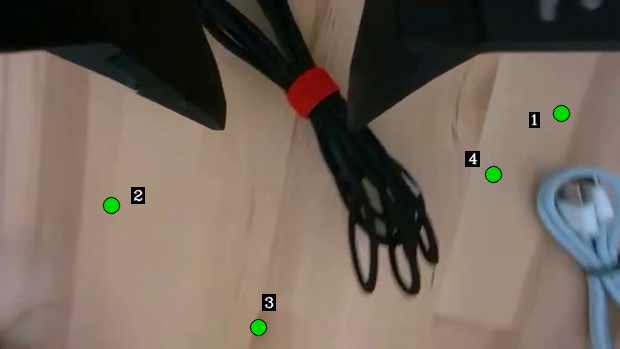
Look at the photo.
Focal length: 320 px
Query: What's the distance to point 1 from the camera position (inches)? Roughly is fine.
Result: Approximately 6 inches
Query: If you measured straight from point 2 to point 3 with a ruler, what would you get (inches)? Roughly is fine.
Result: Approximately 4 inches
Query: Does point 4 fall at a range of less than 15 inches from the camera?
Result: Yep
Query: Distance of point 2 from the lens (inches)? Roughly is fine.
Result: Approximately 7 inches
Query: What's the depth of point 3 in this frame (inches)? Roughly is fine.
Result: Approximately 7 inches
